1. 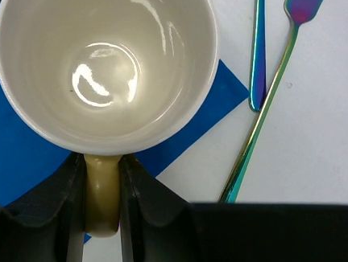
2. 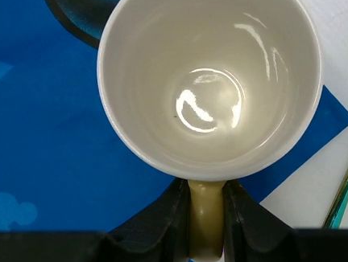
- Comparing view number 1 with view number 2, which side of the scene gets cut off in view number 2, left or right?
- right
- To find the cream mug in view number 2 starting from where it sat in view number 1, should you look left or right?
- right
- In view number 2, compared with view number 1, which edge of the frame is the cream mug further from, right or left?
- left
